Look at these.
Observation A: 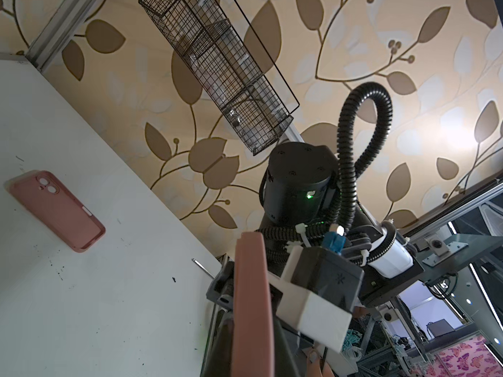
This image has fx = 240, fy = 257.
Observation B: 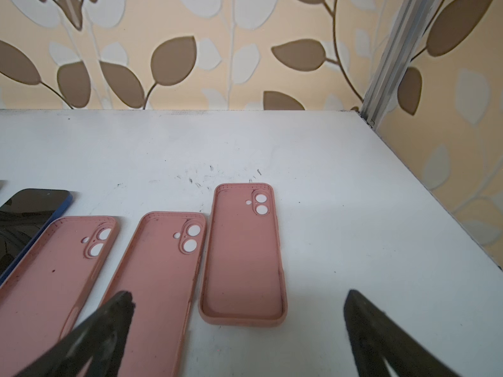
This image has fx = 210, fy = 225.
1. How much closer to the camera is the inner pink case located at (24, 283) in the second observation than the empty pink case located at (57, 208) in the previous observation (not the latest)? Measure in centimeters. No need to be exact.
23 cm
